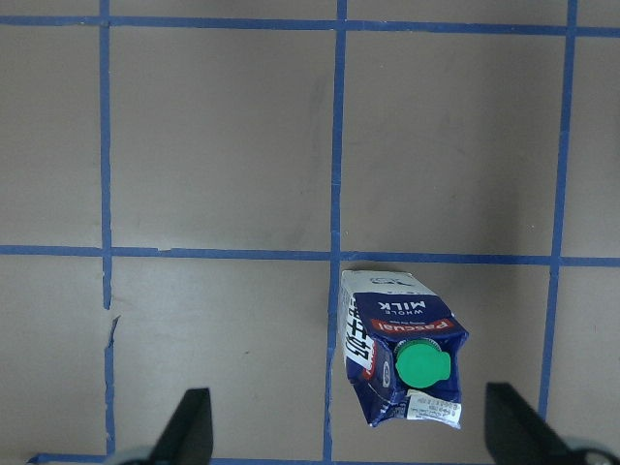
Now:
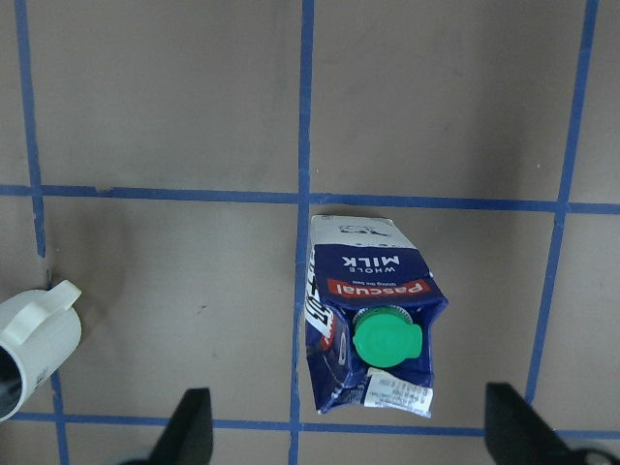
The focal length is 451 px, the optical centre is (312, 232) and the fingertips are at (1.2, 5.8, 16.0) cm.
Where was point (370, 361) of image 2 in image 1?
[409, 383]
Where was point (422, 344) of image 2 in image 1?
[451, 368]
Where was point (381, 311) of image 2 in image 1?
[416, 342]
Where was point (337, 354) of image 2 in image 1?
[380, 380]
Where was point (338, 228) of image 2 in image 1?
[369, 279]
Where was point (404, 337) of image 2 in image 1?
[436, 363]
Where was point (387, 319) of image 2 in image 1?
[422, 348]
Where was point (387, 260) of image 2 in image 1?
[415, 304]
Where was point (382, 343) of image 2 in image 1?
[418, 368]
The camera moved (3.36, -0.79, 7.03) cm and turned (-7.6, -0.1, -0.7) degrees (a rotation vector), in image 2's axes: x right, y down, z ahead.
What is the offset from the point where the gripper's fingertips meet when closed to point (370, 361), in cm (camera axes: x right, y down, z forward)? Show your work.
In image 1: (409, 383)
Lens distortion: small
Corrected for the turn = (409, 383) rotated by (7.6, 0.1, 0.7) degrees = (405, 320)
Shift in y = 320 - 361 = -41 px
Pixels from centre = 320 - 232 = 88 px
Depth = (focal length * move down - pixels from centre * move ahead) / shift = (451 * (-0.79) - 88 * 7.03) / (-41) = (-356.29 - 618.64) / (-41) = -974.93 / (-41) = 23.8 cm
Right of the camera = (x - centre x) * depth / focal length = (370 - 312) * 23.8 / 451 = 3.1 cm
Down from the camera = (y - centre y) * depth / focal length = (361 - 232) * 23.8 / 451 = 6.8 cm
From the fingertips = (right, down, depth) - fingertips = (3.1, 6.8, 23.8) - (1.2, 5.8, 16.0) = (1.9, 1.0, 7.8) cm
Is that point where the fingertips would close? no
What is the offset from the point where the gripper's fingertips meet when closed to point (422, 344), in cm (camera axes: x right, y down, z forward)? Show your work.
In image 1: (451, 368)
Lens distortion: small
Corrected for the turn = (451, 368) rotated by (7.6, 0.1, 0.7) degrees = (446, 307)
Shift in y = 307 - 344 = -37 px
Pixels from centre = 307 - 232 = 75 px
Depth = (focal length * move down - pixels from centre * move ahead) / shift = (451 * (-0.79) - 75 * 7.03) / (-37) = (-356.29 - 527.25) / (-37) = -883.54 / (-37) = 23.9 cm
Right of the camera = (x - centre x) * depth / focal length = (422 - 312) * 23.9 / 451 = 5.8 cm
Down from the camera = (y - centre y) * depth / focal length = (344 - 232) * 23.9 / 451 = 5.9 cm
From the fingertips = (right, down, depth) - fingertips = (5.8, 5.9, 23.9) - (1.2, 5.8, 16.0) = (4.6, 0.1, 7.9) cm
Is that point where the fingertips would close? no
